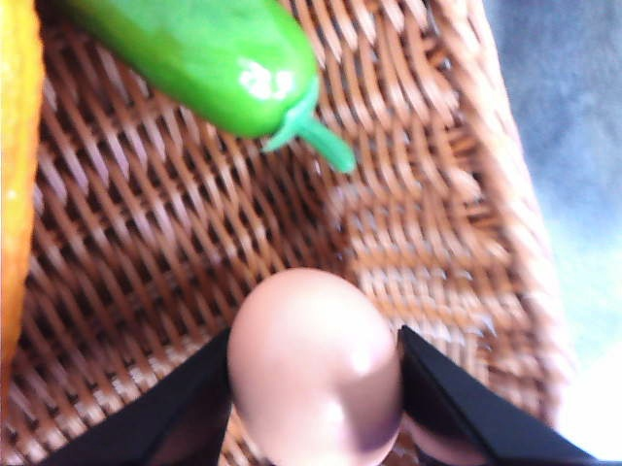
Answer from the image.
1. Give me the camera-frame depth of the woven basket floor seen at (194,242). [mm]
128 mm
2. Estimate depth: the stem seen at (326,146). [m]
0.108 m
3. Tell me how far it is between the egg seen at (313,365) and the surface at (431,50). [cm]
7.5 cm
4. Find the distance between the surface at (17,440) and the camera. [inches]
4.4 in
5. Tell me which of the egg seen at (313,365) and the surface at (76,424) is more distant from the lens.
the surface at (76,424)
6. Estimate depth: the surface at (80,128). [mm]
110 mm
